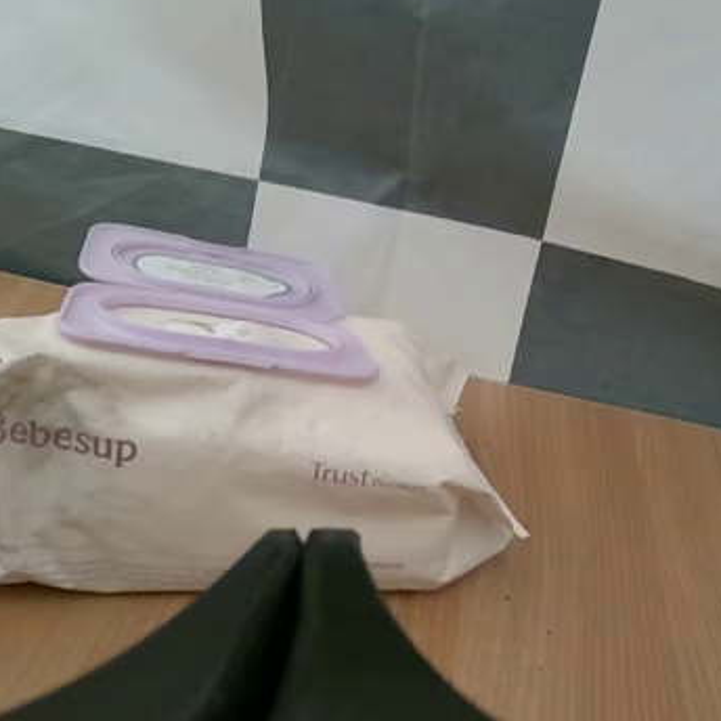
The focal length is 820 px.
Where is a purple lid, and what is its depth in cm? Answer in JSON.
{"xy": [133, 256], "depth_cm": 34.3}
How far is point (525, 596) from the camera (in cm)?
31.8
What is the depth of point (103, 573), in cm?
27.4
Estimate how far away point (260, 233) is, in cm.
44.8
